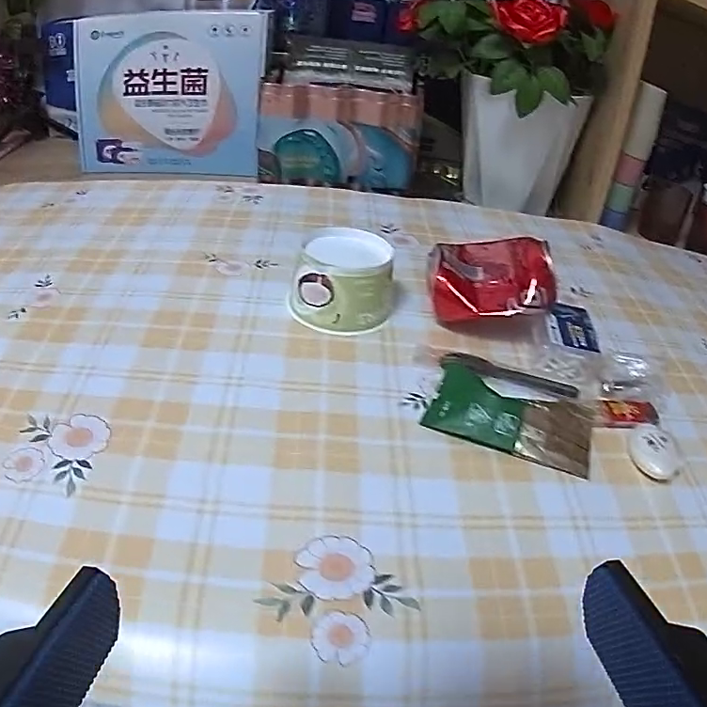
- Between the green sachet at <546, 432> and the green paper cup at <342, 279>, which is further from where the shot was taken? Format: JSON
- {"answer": "green paper cup"}
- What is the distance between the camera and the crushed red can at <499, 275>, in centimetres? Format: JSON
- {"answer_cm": 44.3}
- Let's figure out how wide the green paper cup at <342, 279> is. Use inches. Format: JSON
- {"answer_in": 2.9}
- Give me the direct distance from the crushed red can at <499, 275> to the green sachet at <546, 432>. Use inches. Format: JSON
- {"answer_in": 6.0}
